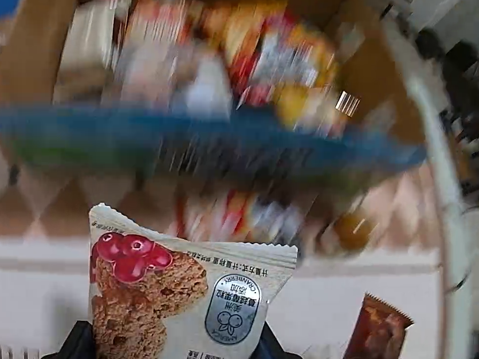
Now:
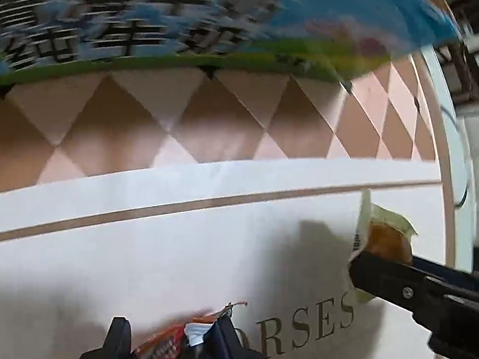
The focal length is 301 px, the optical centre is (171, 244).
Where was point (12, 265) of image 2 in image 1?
hidden
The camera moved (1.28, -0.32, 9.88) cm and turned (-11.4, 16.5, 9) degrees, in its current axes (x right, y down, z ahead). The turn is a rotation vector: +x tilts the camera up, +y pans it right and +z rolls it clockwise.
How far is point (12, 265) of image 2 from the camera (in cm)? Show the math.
In image 1: hidden, so can't triangulate
Estimated depth ≈ 13.9 cm
